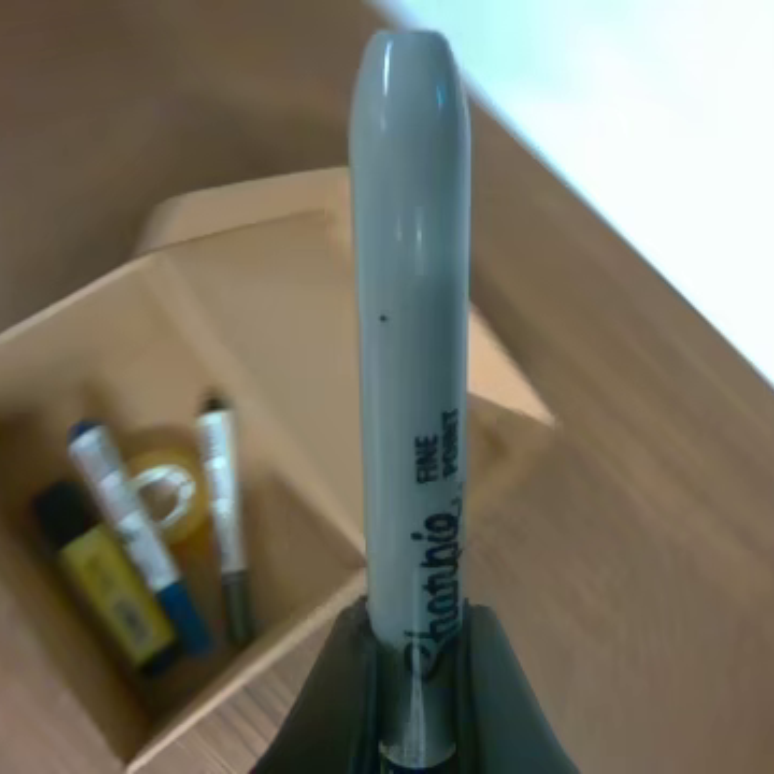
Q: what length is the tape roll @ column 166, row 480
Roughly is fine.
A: about 53 millimetres
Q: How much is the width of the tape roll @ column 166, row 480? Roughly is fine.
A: about 34 millimetres
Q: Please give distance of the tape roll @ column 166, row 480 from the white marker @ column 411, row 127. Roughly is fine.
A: about 384 millimetres
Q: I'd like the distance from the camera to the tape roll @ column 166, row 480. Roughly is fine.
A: about 410 millimetres
